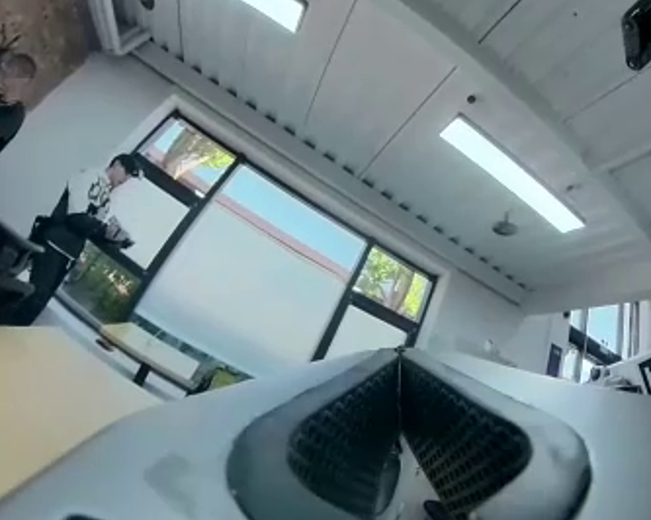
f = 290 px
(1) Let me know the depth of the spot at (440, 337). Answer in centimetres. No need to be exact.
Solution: 310 cm.
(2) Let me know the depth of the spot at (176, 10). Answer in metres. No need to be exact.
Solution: 2.09 m.
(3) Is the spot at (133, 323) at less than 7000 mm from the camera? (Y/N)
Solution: Y.
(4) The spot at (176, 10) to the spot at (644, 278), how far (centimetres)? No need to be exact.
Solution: 501 cm.
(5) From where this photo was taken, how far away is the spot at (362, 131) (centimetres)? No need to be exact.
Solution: 236 cm.
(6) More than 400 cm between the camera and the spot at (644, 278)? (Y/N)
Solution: N.
